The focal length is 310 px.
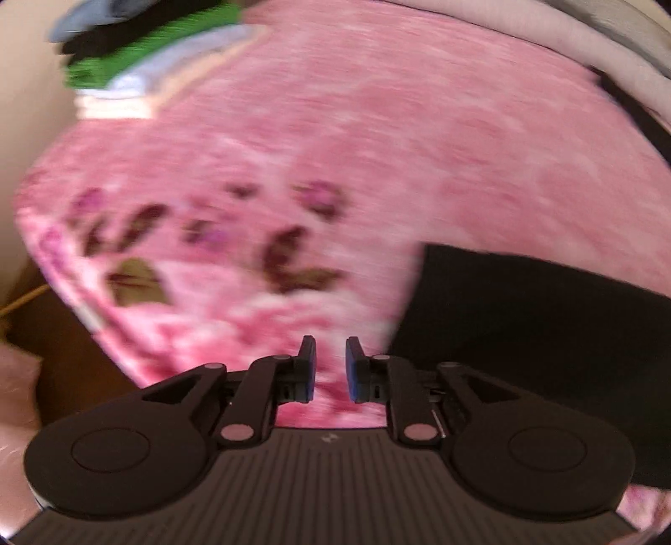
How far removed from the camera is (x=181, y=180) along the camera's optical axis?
0.285 meters

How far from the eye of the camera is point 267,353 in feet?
0.635

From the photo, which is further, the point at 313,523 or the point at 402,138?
the point at 402,138

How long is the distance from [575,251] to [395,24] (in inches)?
21.75

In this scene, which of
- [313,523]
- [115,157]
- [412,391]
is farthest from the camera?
[115,157]

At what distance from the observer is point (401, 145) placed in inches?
11.29

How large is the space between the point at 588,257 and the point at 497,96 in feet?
0.854

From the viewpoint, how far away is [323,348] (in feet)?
0.635

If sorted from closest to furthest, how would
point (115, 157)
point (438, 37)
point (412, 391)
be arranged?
point (412, 391)
point (115, 157)
point (438, 37)

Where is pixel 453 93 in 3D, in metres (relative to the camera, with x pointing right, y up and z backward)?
(0.159, 0.229, -0.338)

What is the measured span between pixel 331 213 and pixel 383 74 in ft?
0.868

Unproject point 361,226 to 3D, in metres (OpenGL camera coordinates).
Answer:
(0.024, 0.033, -0.240)

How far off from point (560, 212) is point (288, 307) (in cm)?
25.8

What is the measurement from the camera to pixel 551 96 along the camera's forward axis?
0.341 m

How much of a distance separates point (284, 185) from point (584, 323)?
10.82 inches

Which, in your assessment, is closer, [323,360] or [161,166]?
[323,360]

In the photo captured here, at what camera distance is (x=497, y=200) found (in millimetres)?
243

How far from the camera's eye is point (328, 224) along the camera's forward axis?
0.243m

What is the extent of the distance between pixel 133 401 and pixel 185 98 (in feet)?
1.509

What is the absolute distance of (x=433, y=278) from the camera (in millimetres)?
210

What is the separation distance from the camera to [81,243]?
25.4cm

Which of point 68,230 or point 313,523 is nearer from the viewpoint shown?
point 313,523

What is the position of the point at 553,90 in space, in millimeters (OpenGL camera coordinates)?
(366, 293, -351)
